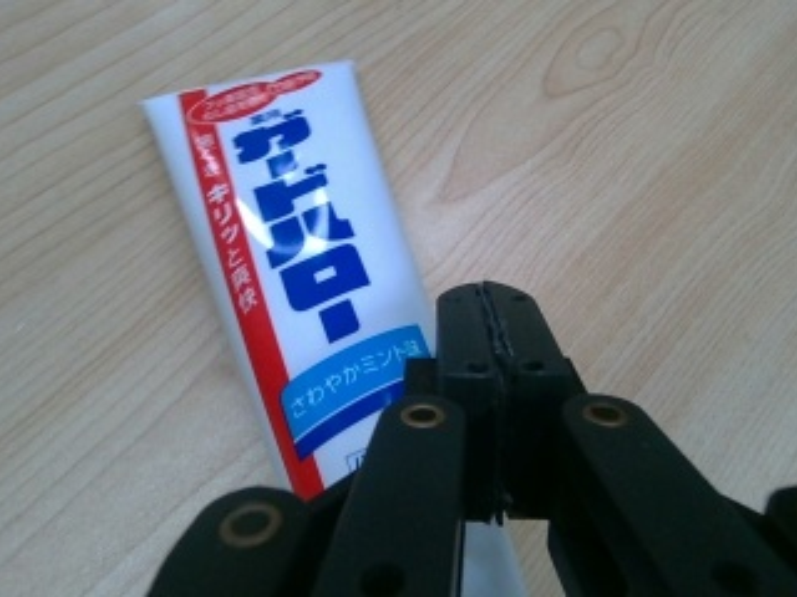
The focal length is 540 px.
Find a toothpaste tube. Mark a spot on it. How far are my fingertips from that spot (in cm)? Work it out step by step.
Where the fingertips would meet: pixel (469, 334), depth ≈ 11.4 cm
Toothpaste tube: pixel (270, 157), depth ≈ 13.1 cm
Forward = object depth - fingertip depth = 13.1 - 11.4 = 1.7 cm
Right of the fingertips ≈ -4.7 cm
Down from the fingertips ≈ -4.2 cm
Distance = √(forward² + right² + down²) = √(1.7² + (-4.7)² + (-4.2)²) = 6.5 cm
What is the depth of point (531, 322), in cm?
9.3
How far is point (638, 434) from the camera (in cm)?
6.8
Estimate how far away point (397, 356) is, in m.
0.111
